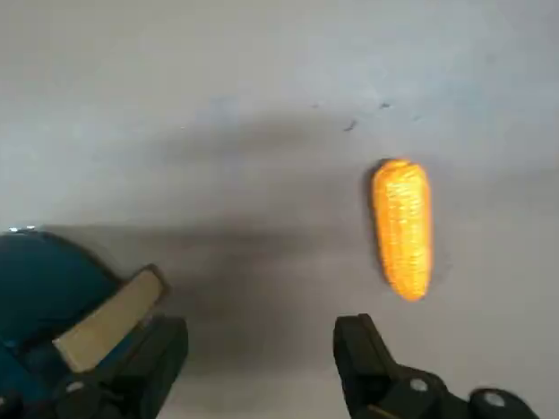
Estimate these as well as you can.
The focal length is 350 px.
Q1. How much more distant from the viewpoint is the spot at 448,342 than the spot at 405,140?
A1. ~49 millimeters

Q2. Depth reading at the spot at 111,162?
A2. ~347 millimeters

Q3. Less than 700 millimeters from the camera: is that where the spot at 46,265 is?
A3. yes

